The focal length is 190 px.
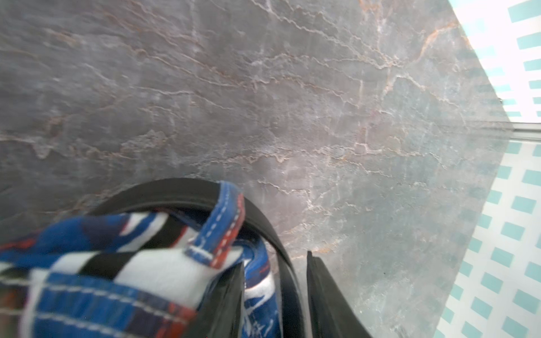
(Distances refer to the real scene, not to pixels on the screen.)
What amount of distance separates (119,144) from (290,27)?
0.410 feet

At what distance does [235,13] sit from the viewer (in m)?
0.112

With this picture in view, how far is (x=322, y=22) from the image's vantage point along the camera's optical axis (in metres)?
0.141

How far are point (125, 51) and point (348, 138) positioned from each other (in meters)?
0.170

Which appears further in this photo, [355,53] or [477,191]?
[477,191]

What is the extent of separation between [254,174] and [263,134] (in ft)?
0.092

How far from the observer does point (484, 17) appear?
23.5 cm

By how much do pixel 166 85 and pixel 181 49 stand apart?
20 mm

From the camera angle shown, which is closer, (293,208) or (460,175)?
(293,208)

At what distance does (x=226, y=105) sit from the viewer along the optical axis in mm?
120

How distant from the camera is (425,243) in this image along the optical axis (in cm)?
31.0

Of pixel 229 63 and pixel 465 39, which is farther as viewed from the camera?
pixel 465 39

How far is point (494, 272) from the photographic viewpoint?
43.8 cm

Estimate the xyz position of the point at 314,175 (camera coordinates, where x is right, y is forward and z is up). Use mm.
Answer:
(39, 168, -8)

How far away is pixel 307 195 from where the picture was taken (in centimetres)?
16.8

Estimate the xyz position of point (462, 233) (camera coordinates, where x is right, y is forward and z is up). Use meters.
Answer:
(0.396, 0.390, -0.133)

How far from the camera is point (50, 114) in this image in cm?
8.5

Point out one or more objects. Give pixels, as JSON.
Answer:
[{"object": "belt", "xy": [181, 190]}]
